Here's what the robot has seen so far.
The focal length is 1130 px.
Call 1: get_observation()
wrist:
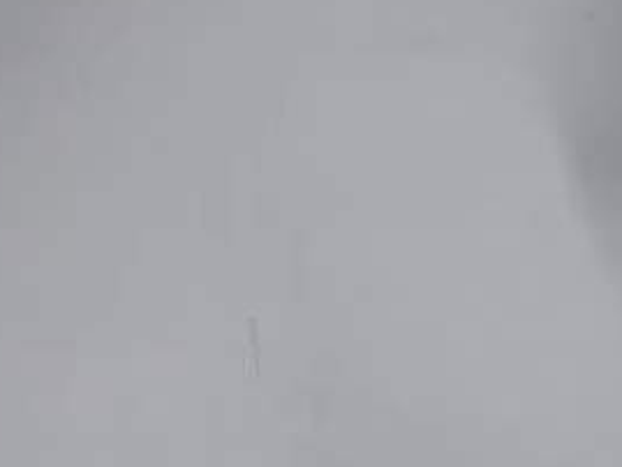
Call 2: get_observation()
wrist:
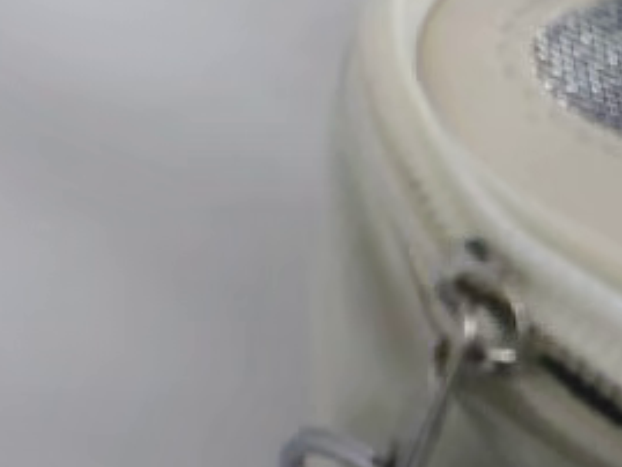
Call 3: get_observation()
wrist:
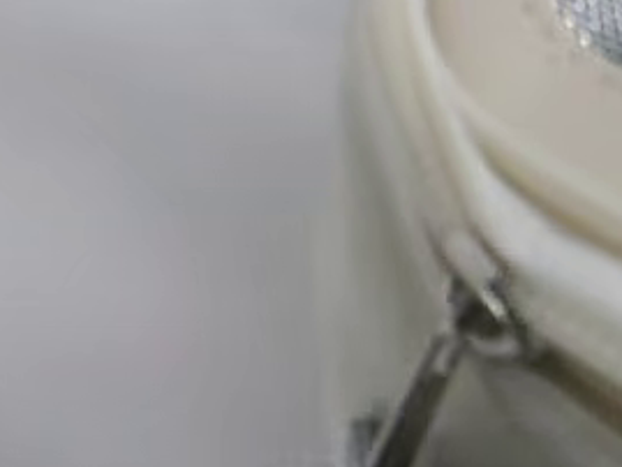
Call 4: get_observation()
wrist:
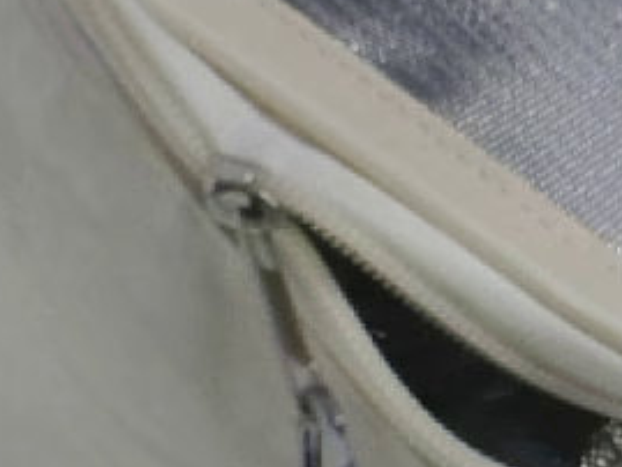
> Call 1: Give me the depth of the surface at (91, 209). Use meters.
0.556
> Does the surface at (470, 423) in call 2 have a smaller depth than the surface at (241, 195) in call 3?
yes
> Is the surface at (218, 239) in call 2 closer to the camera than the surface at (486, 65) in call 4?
no
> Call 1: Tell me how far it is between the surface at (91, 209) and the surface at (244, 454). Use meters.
0.171
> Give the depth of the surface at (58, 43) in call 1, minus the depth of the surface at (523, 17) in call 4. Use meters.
0.499
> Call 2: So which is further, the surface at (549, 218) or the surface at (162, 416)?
surface at (162, 416)
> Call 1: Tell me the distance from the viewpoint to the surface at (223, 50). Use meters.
0.654
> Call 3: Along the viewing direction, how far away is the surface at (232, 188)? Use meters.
0.280
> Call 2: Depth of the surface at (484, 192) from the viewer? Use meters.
0.105
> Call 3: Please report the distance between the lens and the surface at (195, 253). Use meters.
0.267
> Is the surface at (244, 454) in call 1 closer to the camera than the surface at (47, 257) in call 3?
no
